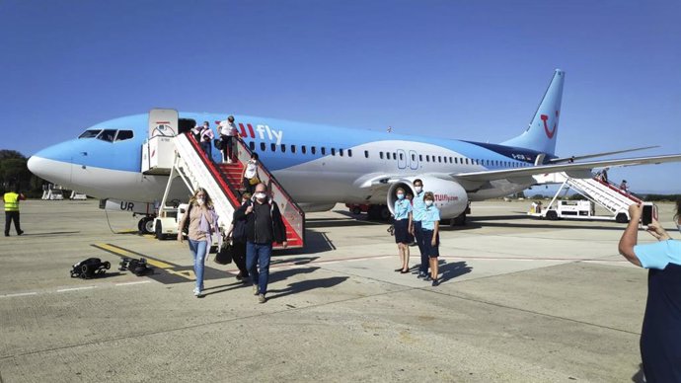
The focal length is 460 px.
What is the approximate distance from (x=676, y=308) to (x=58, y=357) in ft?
15.1

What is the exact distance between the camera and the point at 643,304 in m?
6.16

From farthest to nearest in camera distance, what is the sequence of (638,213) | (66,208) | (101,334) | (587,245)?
(66,208) → (587,245) → (101,334) → (638,213)

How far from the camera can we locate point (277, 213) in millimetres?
6586

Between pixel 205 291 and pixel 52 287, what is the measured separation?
7.52 ft

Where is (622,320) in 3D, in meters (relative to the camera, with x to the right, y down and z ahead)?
(3.35, 1.53, 5.42)

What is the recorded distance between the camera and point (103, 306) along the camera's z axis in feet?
18.8

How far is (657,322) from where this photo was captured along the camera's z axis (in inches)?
97.0

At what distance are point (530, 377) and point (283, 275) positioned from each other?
4.97m

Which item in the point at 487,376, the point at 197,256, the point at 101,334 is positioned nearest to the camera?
the point at 487,376

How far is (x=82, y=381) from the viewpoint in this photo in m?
3.53

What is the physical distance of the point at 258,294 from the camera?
20.8ft

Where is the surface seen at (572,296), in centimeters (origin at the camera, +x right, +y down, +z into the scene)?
(338, 153, 662)

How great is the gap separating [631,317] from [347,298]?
3525 mm

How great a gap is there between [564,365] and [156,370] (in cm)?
347

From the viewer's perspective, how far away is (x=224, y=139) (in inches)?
499

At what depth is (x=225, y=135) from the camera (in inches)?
494

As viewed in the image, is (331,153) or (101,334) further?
(331,153)

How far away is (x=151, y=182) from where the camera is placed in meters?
13.2

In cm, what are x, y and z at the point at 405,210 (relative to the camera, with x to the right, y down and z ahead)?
(119, 36, 842)

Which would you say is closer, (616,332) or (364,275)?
(616,332)

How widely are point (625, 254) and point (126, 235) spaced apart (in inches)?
572

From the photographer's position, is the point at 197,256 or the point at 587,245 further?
the point at 587,245
